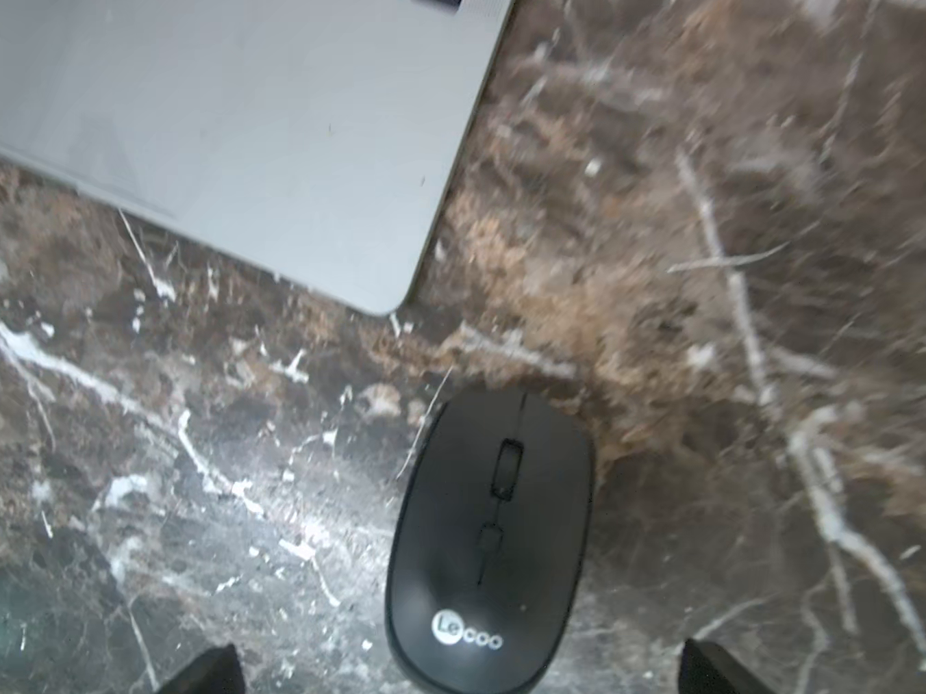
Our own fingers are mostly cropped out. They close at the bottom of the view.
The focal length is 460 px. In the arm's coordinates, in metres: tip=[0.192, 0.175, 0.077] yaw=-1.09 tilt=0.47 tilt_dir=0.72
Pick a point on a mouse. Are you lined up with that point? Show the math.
Mouse: at (489, 548)
Going straight down, the gripper lands at: (480, 590)
Offset right in the picture ≈ 0.003 m
Offset up in the picture ≈ 0.012 m
Picture right, in the arm's axes = (cos(yaw), sin(yaw)) = (cos(-1.09), sin(-1.09)) = (0.462, -0.887)
Picture up, in the arm's axes = (-sin(yaw), cos(yaw)) = (0.887, 0.462)
Move = offset right · picture right + offset up · picture up = 0.003 · (0.462, -0.887) + 0.012 · (0.887, 0.462) = (0.012, 0.003) m
Target = tip + move = (0.192, 0.175) + (0.012, 0.003) = (0.204, 0.178) m
Length of the move = √(0.012² + 0.003²) = 0.012 m
Lined up (within 0.02 m)? 0.012 < 0.02, so yes
